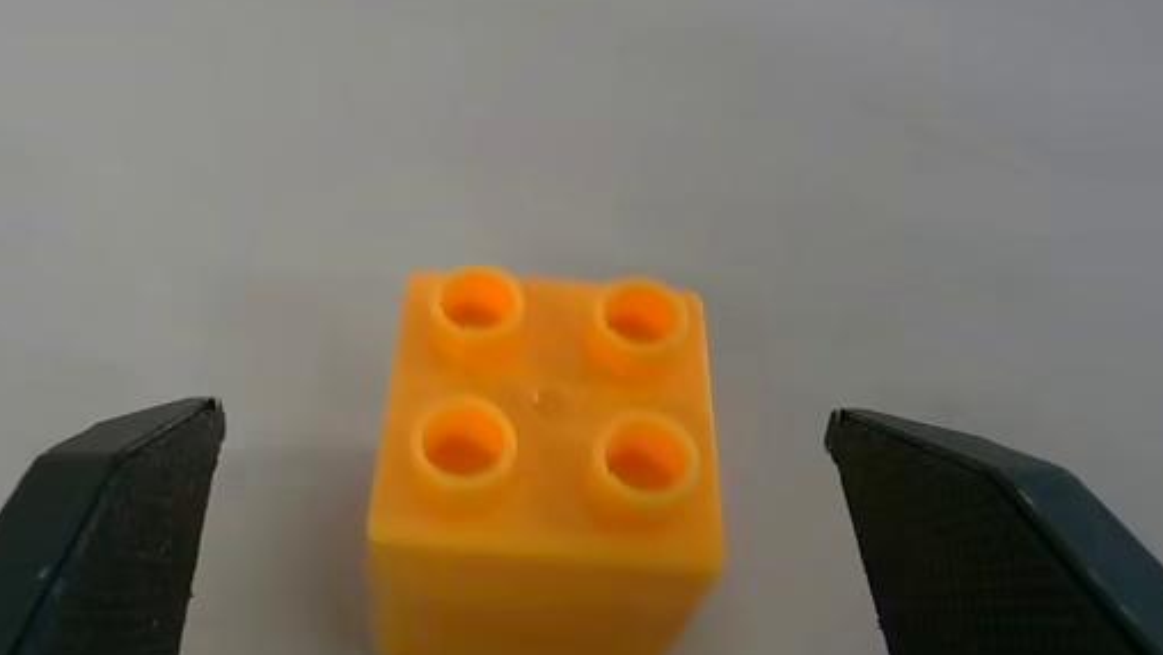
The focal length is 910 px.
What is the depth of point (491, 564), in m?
0.085
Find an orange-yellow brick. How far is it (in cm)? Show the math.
Pixel: (548, 479)
Edges: (378, 467), (722, 493)
Apparent size = √((722 − 378)² + (493 − 467)²) = 345 px
Real size ≈ 3.3 cm
Depth = focal length × real size / apparent size = 910 × 3.3 / 345 = 8.7 cm
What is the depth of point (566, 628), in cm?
9.3
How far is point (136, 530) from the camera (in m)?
0.075
